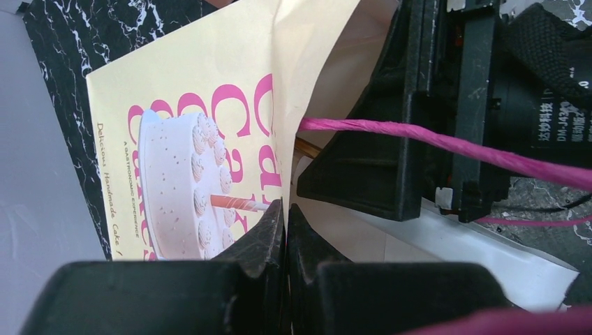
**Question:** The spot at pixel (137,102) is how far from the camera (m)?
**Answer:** around 0.230 m

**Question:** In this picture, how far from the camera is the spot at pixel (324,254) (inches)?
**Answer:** around 3.2 in

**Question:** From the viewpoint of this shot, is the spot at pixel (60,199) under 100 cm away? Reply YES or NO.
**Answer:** YES

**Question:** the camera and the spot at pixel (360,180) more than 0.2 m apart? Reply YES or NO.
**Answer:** NO

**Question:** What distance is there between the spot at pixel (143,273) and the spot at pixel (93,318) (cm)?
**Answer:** around 0.6 cm

